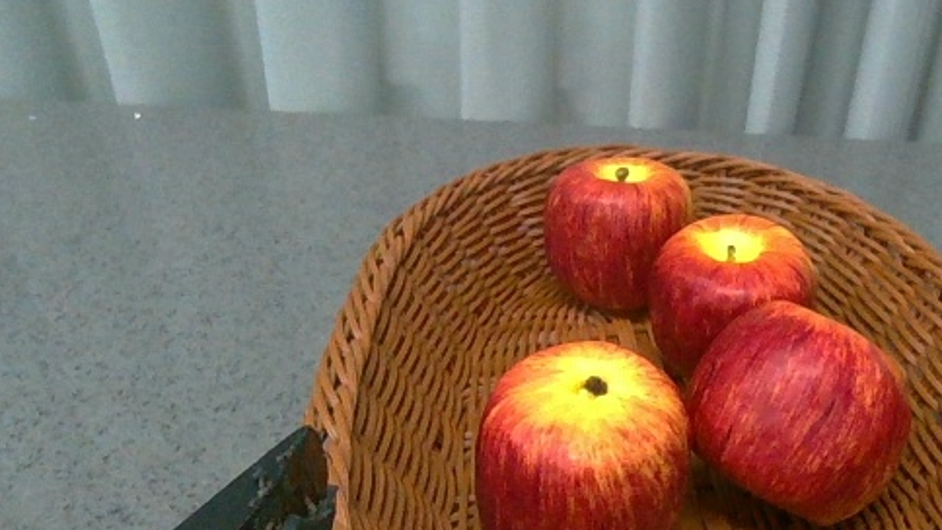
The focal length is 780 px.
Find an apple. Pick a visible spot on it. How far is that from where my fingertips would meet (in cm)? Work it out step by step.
Where the fingertips would meet: at (646, 413), depth ≈ 10.2 cm
Apple: at (582, 435), depth ≈ 22.0 cm
Ahead = object depth - fingertip depth = 22.0 - 10.2 = 11.8 cm
Right of the fingertips ≈ -0.6 cm
Down from the fingertips ≈ 2.8 cm
Straight-line distance = sqrt(ahead^2 + right^2 + down^2) = sqrt(11.8^2 + (-0.6)^2 + 2.8^2) = 12.1 cm
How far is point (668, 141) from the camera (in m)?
0.64
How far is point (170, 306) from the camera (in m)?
0.40
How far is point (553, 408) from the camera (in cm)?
22.6
